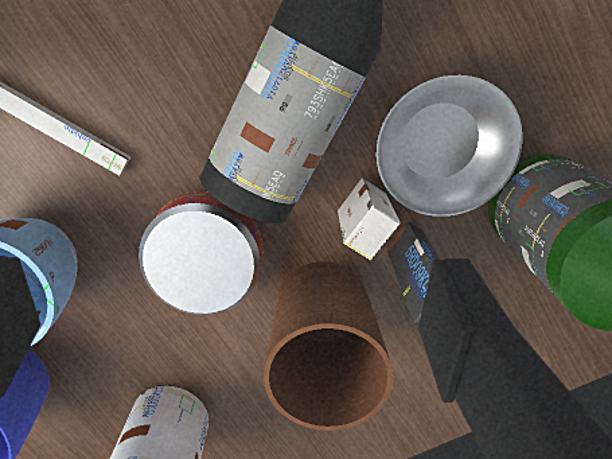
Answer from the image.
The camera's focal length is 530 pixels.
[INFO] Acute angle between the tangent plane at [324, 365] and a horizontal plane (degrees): 87
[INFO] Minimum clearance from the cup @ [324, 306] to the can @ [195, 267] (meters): 0.020
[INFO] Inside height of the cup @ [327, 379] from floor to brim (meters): 0.091
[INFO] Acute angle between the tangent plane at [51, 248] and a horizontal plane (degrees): 84
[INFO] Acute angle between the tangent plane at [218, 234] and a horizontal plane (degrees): 0
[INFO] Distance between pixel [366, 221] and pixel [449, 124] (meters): 0.093
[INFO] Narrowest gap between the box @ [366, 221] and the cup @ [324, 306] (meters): 0.031
